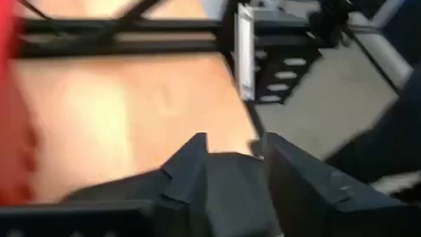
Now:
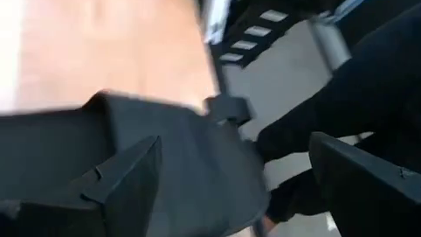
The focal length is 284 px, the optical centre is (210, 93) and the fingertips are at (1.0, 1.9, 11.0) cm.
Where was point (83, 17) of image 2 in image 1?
[158, 104]
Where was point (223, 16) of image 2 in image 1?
[250, 77]
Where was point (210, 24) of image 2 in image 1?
[241, 85]
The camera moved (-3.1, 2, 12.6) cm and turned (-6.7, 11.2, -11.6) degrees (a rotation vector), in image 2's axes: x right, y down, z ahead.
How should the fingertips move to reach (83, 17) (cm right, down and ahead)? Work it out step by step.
Same point in image 1: (158, 104)
Lens distortion: small, but the point shifts too little to triangulate reliably
Depth by eye ≈ 27.3 cm
Right of the camera = (x - centre x) × depth / focal length = (83 - 210) × 27.3 / 284 = -12.2 cm
Down from the camera = (y - centre y) × depth / focal length = (17 - 93) × 27.3 / 284 = -7.3 cm
From the fingertips = (right, down, depth) - fingertips = (-12.2, -7.3, 27.3) - (1.0, 1.9, 11.0) = (-13.2, -9.2, 16.3) cm
Would the fingertips close on that exact spot? no
